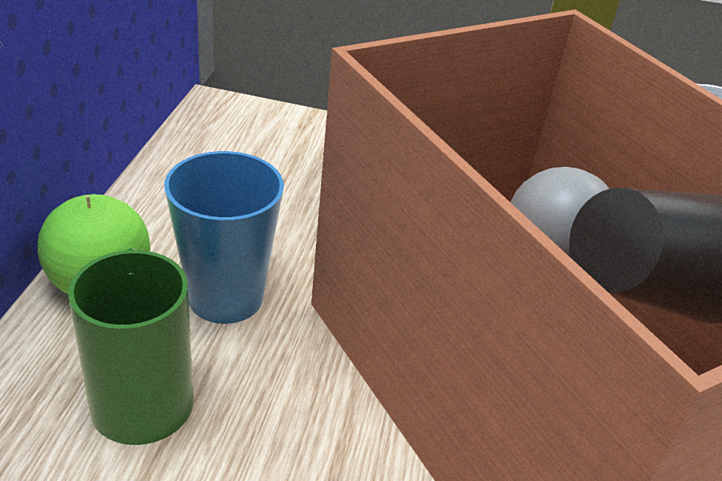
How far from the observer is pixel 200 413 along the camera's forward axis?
1.786 feet

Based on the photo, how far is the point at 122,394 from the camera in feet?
1.602

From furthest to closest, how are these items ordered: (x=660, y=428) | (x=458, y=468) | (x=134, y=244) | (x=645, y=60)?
(x=134, y=244)
(x=645, y=60)
(x=458, y=468)
(x=660, y=428)

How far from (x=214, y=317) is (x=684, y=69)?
2849 mm

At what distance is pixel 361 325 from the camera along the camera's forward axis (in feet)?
1.846

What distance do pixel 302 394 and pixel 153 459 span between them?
110mm

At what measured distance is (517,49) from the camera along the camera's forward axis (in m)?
0.571

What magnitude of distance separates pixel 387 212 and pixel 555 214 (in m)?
0.100

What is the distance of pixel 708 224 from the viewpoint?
408 mm

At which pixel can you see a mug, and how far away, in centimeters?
(137,356), 46.9 centimeters

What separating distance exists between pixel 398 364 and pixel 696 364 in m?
0.211

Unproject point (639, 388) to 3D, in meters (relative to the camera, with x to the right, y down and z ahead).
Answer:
(0.115, 0.061, 0.333)

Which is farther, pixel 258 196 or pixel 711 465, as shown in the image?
pixel 258 196

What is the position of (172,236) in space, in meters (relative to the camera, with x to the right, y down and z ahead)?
(-0.160, -0.004, 0.684)

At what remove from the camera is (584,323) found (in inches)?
13.91

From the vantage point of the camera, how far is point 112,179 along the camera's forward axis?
2.393 feet

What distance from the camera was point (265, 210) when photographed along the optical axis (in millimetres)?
545

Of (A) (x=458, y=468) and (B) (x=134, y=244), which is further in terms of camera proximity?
(B) (x=134, y=244)
